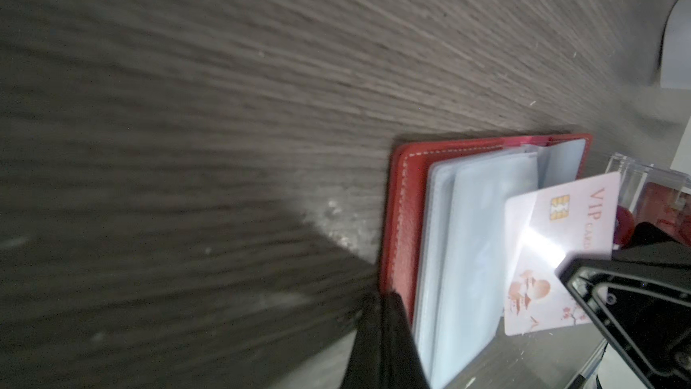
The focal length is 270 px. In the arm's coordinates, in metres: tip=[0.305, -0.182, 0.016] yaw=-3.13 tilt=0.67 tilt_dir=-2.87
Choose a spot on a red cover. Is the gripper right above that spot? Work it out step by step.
Red cover: at (402, 218)
Going straight down, the gripper lands at: (374, 313)
Offset right in the image ≈ 0.007 m
Offset up in the image ≈ 0.035 m
Image right, in the arm's axes = (cos(yaw), sin(yaw)) = (cos(-3.13), sin(-3.13)) = (-1.000, -0.012)
Image up, in the arm's axes = (-sin(yaw), cos(yaw)) = (0.012, -1.000)
Move = offset right × image right + offset up × image up = 0.007 × (-1.000, -0.012) + 0.035 × (0.012, -1.000) = (-0.007, -0.035) m
Target = tip + move = (0.305, -0.182) + (-0.007, -0.035) = (0.298, -0.217) m
Distance to move = √((-0.007)² + (-0.035)²) = 0.036 m
Lined up (within 0.02 m)? 0.036 ≥ 0.02, so no
